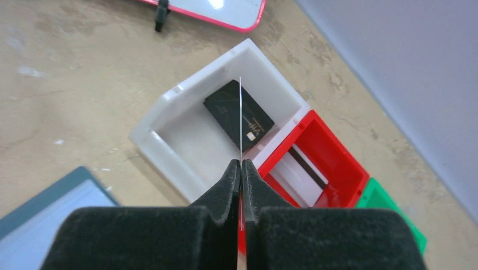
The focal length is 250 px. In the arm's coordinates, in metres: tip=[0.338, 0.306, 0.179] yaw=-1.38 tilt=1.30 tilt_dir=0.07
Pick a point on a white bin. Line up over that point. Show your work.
White bin: at (169, 163)
Going straight down, the gripper lands at: (185, 198)
Offset right in the picture ~ -0.027 m
Offset up in the picture ~ 0.030 m
Picture right, in the arm's axes = (cos(yaw), sin(yaw)) = (cos(-1.38), sin(-1.38)) = (0.190, -0.982)
Picture up, in the arm's axes = (-sin(yaw), cos(yaw)) = (0.982, 0.190)
Move = offset right * picture right + offset up * picture up = -0.027 * (0.190, -0.982) + 0.030 * (0.982, 0.190) = (0.024, 0.032) m
Goal = tip + move = (0.338, 0.306) + (0.024, 0.032) = (0.362, 0.338) m
Length of the move = sqrt(0.024**2 + 0.032**2) = 0.040 m
Lined up before the move (within 0.02 m)? 0.040 >= 0.02, so no
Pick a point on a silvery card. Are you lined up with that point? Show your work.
Silvery card: at (301, 174)
Going straight down, the gripper lands at: (185, 198)
Offset right in the picture ~ 0.162 m
Offset up in the picture ~ 0.042 m
Picture right, in the arm's axes = (cos(yaw), sin(yaw)) = (cos(-1.38), sin(-1.38)) = (0.190, -0.982)
Picture up, in the arm's axes = (-sin(yaw), cos(yaw)) = (0.982, 0.190)
Move = offset right * picture right + offset up * picture up = 0.162 * (0.190, -0.982) + 0.042 * (0.982, 0.190) = (0.072, -0.151) m
Goal = tip + move = (0.338, 0.306) + (0.072, -0.151) = (0.410, 0.155) m
Length of the move = sqrt(0.072**2 + (-0.151)**2) = 0.167 m
Lined up (within 0.02 m)? 0.167 >= 0.02, so no
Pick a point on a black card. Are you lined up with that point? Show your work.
Black card: at (225, 109)
Going straight down, the gripper lands at: (185, 198)
Offset right in the picture ~ 0.040 m
Offset up in the picture ~ 0.118 m
Picture right, in the arm's axes = (cos(yaw), sin(yaw)) = (cos(-1.38), sin(-1.38)) = (0.190, -0.982)
Picture up, in the arm's axes = (-sin(yaw), cos(yaw)) = (0.982, 0.190)
Move = offset right * picture right + offset up * picture up = 0.040 * (0.190, -0.982) + 0.118 * (0.982, 0.190) = (0.123, -0.017) m
Goal = tip + move = (0.338, 0.306) + (0.123, -0.017) = (0.461, 0.289) m
Length of the move = sqrt(0.123**2 + (-0.017)**2) = 0.124 m
Lined up (within 0.02 m)? 0.124 >= 0.02, so no
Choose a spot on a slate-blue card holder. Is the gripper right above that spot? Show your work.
Slate-blue card holder: at (51, 202)
Going straight down, the gripper lands at: (185, 198)
Offset right in the picture ~ -0.131 m
Offset up in the picture ~ -0.012 m
Picture right, in the arm's axes = (cos(yaw), sin(yaw)) = (cos(-1.38), sin(-1.38)) = (0.190, -0.982)
Picture up, in the arm's axes = (-sin(yaw), cos(yaw)) = (0.982, 0.190)
Move = offset right * picture right + offset up * picture up = -0.131 * (0.190, -0.982) + (-0.012) * (0.982, 0.190) = (-0.037, 0.126) m
Goal = tip + move = (0.338, 0.306) + (-0.037, 0.126) = (0.301, 0.432) m
Length of the move = sqrt((-0.037)**2 + 0.126**2) = 0.131 m
Lined up (within 0.02 m)? 0.131 >= 0.02, so no
